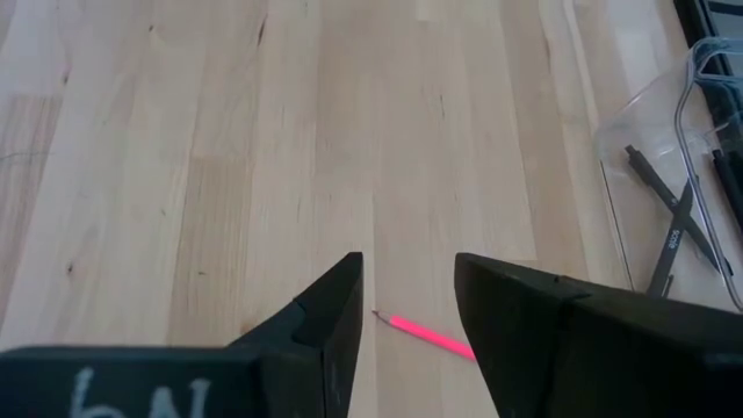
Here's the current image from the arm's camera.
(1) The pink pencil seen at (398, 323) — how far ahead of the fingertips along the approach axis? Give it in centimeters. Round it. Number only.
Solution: 14
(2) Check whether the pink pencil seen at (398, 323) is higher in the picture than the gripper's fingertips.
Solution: no
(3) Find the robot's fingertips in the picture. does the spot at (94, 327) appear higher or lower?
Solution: lower
